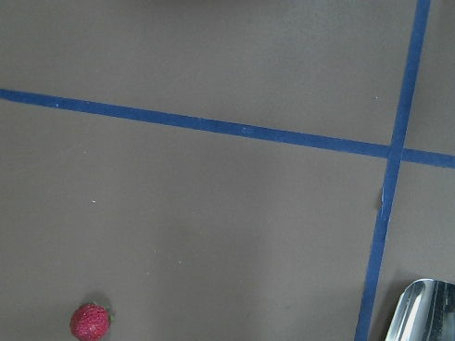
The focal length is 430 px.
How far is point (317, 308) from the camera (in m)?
0.350
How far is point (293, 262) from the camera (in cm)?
35.1
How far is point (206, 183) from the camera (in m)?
0.358
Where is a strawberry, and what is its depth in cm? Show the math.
Position in the image: (92, 319)
Edge pixels: (77, 309), (103, 335)
Apparent size = √((103 − 77)² + (335 − 309)²) = 37 px
True size ≈ 3.1 cm
Distance = focal length × true size ÷ apparent size = 430 × 3.1 ÷ 37 = 36.0 cm
